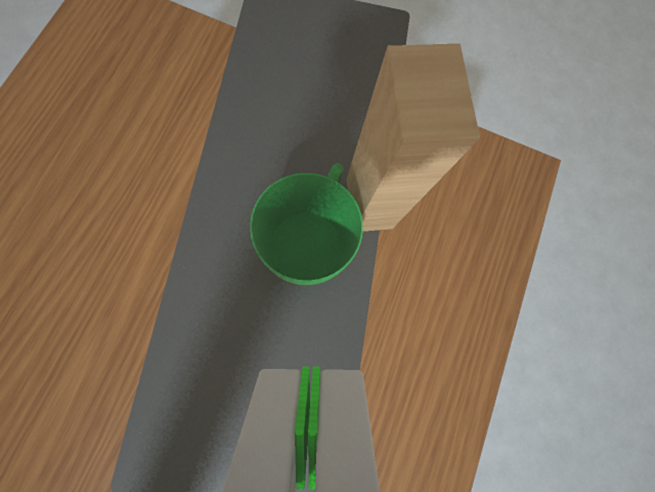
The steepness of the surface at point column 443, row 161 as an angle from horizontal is 90°.
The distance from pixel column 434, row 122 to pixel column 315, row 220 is 7.9 in.
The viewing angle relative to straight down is 13°.
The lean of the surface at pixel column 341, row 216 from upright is 7°.
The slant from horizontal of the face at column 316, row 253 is 0°.
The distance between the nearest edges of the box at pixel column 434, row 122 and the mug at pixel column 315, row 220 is 0.2 in.
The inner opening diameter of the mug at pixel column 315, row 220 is 3.6 in.
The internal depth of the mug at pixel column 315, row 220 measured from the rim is 3.2 in.
